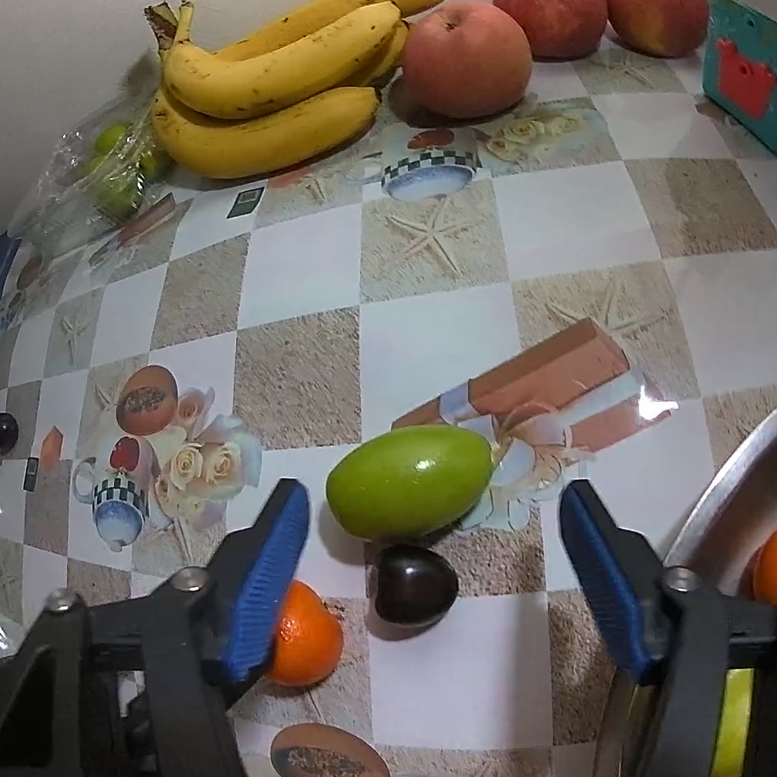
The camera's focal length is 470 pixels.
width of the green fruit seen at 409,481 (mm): 36
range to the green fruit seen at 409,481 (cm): 14.1
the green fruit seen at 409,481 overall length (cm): 5.5
